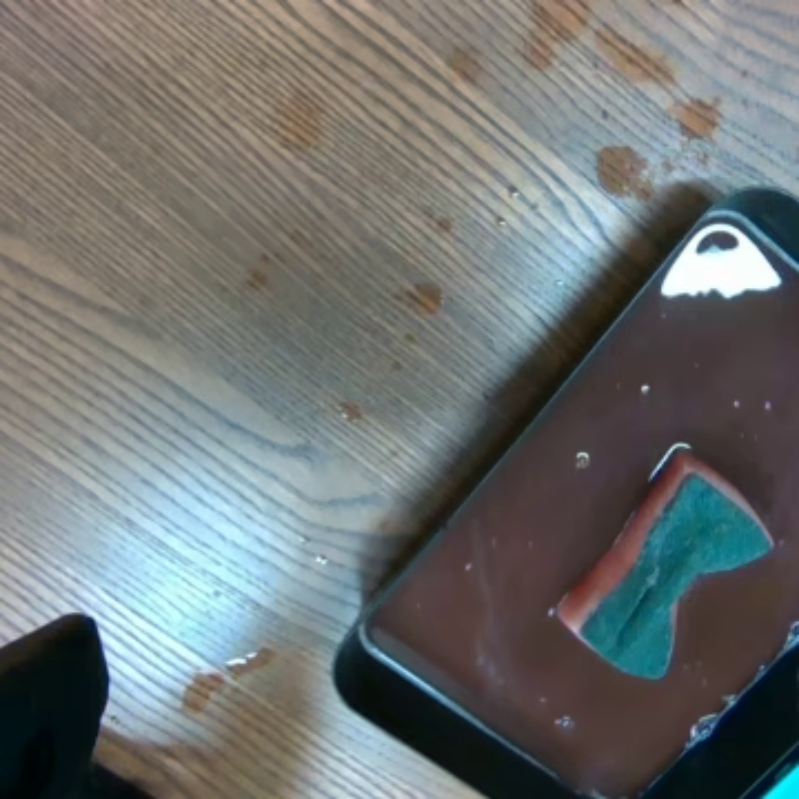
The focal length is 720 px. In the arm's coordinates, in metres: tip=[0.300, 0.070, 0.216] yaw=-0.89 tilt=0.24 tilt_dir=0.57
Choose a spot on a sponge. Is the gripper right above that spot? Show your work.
Sponge: pixel (691, 535)
Going straight down, the gripper lands at: (440, 366)
Gap right in the picture: about 0.107 m
Gap up in the picture: about -0.068 m
Picture right, in the arm's axes = (cos(yaw), sin(yaw)) = (cos(-0.89), sin(-0.89)) = (0.629, -0.777)
Picture up, in the arm's axes = (-sin(yaw), cos(yaw)) = (0.777, 0.629)
Move = gap right * picture right + gap up * picture up = 0.107 * (0.629, -0.777) + (-0.068) * (0.777, 0.629) = (0.014, -0.126) m
New position = tip + move = (0.300, 0.070) + (0.014, -0.126) = (0.314, -0.056) m
Distance to move = sqrt(0.014^2 + (-0.126)^2) = 0.127 m
Lined up (within 0.02 m)? 0.127 >= 0.02, so no
